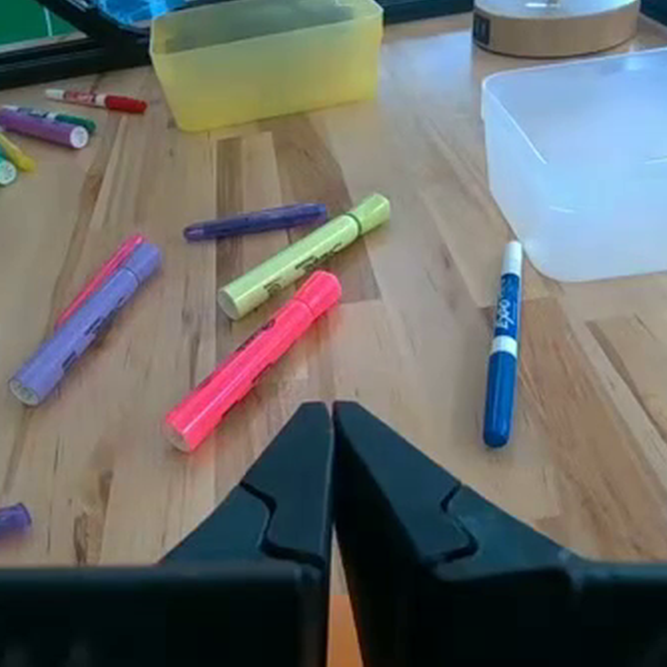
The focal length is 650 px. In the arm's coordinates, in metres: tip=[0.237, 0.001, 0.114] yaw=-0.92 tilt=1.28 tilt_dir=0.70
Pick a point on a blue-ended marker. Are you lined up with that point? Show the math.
Blue-ended marker: at (498, 404)
Where the gripper would land if it went straight down: below the picture
Offset right in the picture ≈ 0.060 m
Offset up in the picture ≈ 0.107 m
Picture right, in the arm's axes = (cos(yaw), sin(yaw)) = (cos(-0.92), sin(-0.92)) = (0.606, -0.796)
Picture up, in the arm's axes = (-sin(yaw), cos(yaw)) = (0.796, 0.606)
Move = offset right * picture right + offset up * picture up = 0.060 * (0.606, -0.796) + 0.107 * (0.796, 0.606) = (0.122, 0.017) m
Goal = tip + move = (0.237, 0.001) + (0.122, 0.017) = (0.359, 0.018) m
Distance to move = sqrt(0.122^2 + 0.017^2) = 0.123 m
Lined up (within 0.02 m)? 0.123 >= 0.02, so no
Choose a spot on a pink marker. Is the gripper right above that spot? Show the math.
Pink marker: at (192, 418)
Where the gripper would land if it went straight down: below the picture
Offset right in the picture ≈ -0.065 m
Offset up in the picture ≈ 0.113 m
Picture right, in the arm's axes = (cos(yaw), sin(yaw)) = (cos(-0.92), sin(-0.92)) = (0.606, -0.796)
Picture up, in the arm's axes = (-sin(yaw), cos(yaw)) = (0.796, 0.606)
Move = offset right * picture right + offset up * picture up = -0.065 * (0.606, -0.796) + 0.113 * (0.796, 0.606) = (0.051, 0.120) m
Goal = tip + move = (0.237, 0.001) + (0.051, 0.120) = (0.288, 0.121) m
Distance to move = sqrt(0.051^2 + 0.120^2) = 0.130 m
Lined up (within 0.02 m)? 0.130 >= 0.02, so no
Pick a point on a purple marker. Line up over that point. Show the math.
Purple marker: at (36, 378)
Where the gripper would land if it went straight down: below the picture
Offset right in the picture ≈ -0.143 m
Offset up in the picture ≈ 0.147 m
Picture right, in the arm's axes = (cos(yaw), sin(yaw)) = (cos(-0.92), sin(-0.92)) = (0.606, -0.796)
Picture up, in the arm's axes = (-sin(yaw), cos(yaw)) = (0.796, 0.606)
Move = offset right * picture right + offset up * picture up = -0.143 * (0.606, -0.796) + 0.147 * (0.796, 0.606) = (0.030, 0.203) m
Goal = tip + move = (0.237, 0.001) + (0.030, 0.203) = (0.267, 0.204) m
Distance to move = sqrt(0.030^2 + 0.203^2) = 0.205 m
Lined up to begin with (within 0.02 m)? 0.205 >= 0.02, so no
